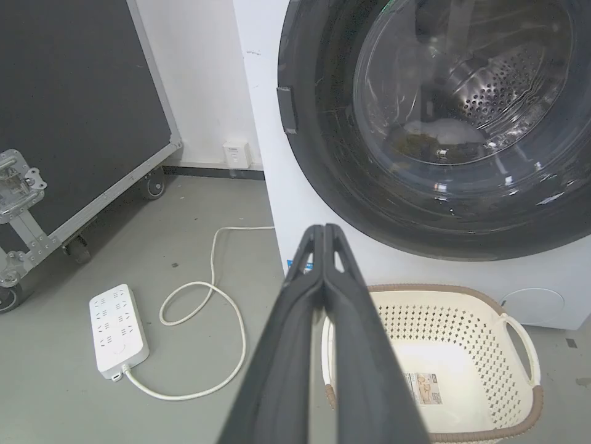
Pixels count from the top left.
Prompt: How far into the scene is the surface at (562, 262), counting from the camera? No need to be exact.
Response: 45 cm or so.

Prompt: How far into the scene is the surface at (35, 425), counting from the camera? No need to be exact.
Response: 59 cm or so.

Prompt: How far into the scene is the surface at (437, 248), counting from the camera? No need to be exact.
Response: 46 cm or so.

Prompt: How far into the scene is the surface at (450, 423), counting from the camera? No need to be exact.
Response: 48 cm or so.

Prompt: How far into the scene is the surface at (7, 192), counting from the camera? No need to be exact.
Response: 68 cm or so.

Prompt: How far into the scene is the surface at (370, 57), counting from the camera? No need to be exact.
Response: 38 cm or so.

